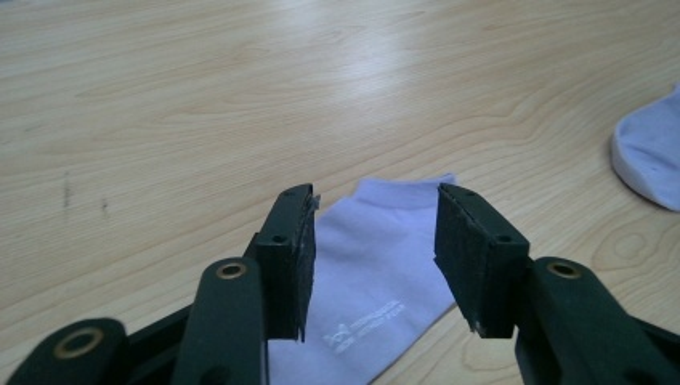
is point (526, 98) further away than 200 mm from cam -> yes
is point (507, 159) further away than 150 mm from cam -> yes
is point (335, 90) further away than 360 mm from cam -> no
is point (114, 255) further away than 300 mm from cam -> no
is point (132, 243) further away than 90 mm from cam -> yes
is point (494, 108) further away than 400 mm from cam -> no
